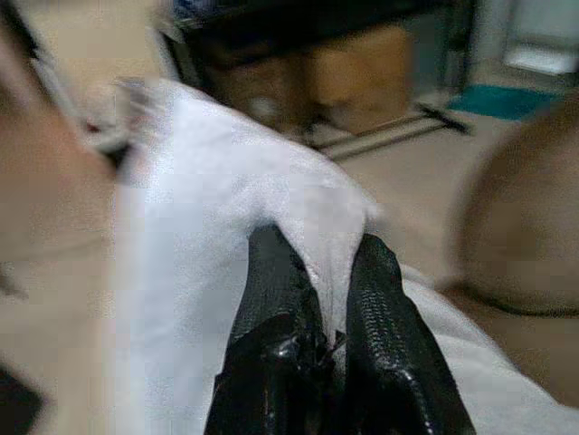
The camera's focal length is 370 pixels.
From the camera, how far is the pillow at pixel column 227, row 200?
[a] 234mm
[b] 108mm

[b]

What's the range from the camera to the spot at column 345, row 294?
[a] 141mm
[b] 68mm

[b]

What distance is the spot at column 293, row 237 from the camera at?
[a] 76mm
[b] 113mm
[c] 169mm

[a]

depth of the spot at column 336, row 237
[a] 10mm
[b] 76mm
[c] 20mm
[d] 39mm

[b]

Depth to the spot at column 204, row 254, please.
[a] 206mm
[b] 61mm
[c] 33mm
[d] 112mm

[d]

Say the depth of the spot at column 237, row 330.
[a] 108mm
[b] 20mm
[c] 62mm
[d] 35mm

[c]

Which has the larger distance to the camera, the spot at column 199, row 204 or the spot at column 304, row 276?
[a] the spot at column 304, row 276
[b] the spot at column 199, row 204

[b]

